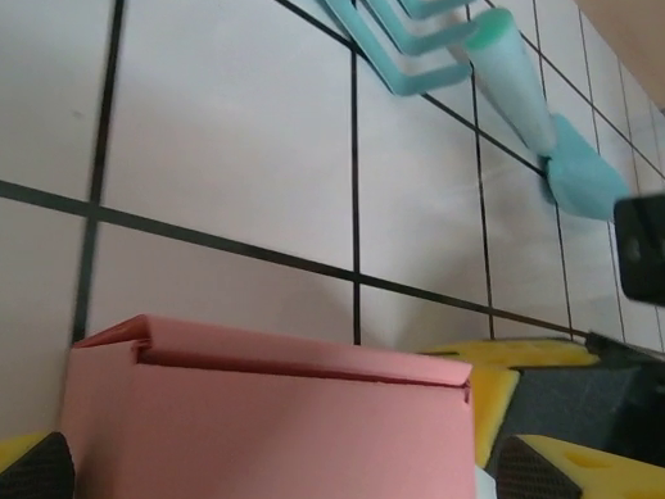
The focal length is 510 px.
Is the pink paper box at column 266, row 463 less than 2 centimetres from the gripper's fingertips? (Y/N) Y
